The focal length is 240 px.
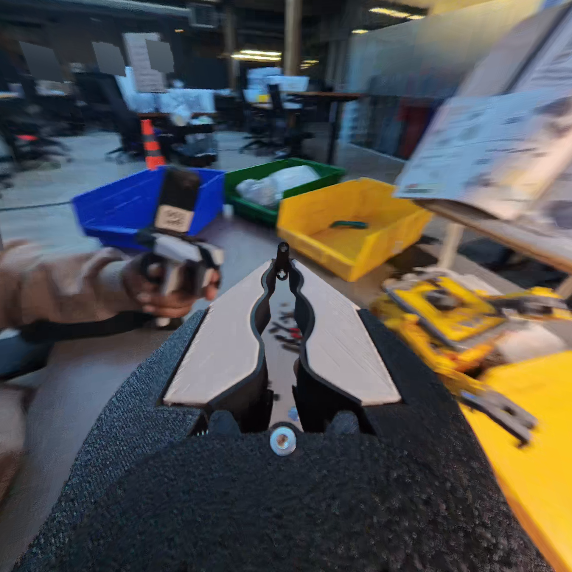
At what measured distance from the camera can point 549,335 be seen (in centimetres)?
35.7

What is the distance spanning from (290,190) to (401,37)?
5.438 metres

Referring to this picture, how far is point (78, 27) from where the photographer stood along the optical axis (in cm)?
442.8

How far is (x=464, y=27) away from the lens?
3.193 meters

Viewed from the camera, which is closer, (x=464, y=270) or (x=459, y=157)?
(x=459, y=157)

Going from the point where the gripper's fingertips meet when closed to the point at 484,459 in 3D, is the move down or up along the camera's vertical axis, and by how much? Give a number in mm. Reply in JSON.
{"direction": "down", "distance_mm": 52}

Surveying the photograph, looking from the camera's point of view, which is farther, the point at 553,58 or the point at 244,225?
the point at 244,225

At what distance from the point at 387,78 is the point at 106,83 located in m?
4.450

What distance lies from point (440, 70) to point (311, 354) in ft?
17.294

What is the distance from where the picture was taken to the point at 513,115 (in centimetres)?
26.8

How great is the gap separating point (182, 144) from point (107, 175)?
1.355 metres

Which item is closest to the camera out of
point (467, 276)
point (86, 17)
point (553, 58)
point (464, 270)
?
point (553, 58)

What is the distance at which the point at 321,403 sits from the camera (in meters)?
0.071

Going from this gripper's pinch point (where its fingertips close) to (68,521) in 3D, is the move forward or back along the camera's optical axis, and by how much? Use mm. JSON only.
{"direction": "back", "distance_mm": 109}

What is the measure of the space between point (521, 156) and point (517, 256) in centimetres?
215.3

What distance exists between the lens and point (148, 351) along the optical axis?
0.327 meters

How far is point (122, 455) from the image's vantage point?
0.053 metres

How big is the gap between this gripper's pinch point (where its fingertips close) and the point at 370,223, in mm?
567

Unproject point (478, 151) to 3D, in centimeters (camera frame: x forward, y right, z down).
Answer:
(28.5, 22.9, -15.9)

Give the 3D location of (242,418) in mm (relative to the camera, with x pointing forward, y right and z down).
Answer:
(259, -47, 143)

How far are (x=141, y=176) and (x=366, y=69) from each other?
5926mm

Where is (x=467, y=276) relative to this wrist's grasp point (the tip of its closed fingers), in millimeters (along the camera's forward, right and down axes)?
(312, 352, -4)

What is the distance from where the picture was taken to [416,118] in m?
4.129

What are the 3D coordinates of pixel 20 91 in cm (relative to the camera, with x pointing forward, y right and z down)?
(336.3, -372.6, -273.3)

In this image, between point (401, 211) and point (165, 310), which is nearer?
point (165, 310)

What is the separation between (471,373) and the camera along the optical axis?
0.274 meters

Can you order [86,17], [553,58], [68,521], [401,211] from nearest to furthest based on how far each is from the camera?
[68,521] < [553,58] < [401,211] < [86,17]
